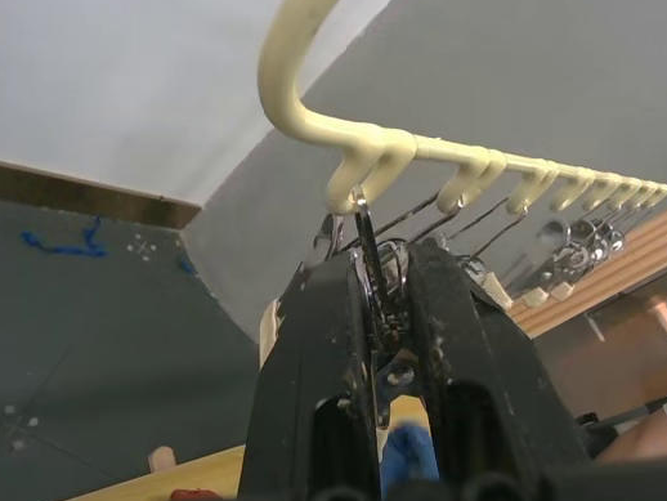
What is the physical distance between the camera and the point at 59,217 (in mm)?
1133

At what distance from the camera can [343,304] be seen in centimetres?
7.9

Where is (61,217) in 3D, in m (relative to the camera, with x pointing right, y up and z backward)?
(-0.602, 0.074, -1.136)

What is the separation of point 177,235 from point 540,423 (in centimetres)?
136.8

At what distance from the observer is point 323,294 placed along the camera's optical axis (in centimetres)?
8.2

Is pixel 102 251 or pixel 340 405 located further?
pixel 102 251

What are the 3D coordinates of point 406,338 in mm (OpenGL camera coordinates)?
(13, -16, -92)

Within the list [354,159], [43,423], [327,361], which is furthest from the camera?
[43,423]

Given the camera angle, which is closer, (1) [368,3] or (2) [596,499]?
(2) [596,499]

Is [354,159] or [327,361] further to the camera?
[354,159]

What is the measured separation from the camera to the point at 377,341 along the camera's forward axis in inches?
3.64

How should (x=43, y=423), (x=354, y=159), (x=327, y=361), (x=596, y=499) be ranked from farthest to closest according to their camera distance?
(x=43, y=423), (x=354, y=159), (x=327, y=361), (x=596, y=499)

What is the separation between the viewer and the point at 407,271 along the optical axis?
0.090 metres

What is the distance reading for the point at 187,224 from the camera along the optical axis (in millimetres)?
1251

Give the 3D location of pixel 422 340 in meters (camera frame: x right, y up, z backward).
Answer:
(0.012, -0.013, -0.071)

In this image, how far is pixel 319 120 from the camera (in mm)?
88

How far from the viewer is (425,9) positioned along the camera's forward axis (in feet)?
2.940

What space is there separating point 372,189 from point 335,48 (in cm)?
96.3

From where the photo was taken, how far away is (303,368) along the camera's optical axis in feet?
0.222

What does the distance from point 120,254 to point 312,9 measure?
1.226m

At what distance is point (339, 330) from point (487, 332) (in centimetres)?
2.1
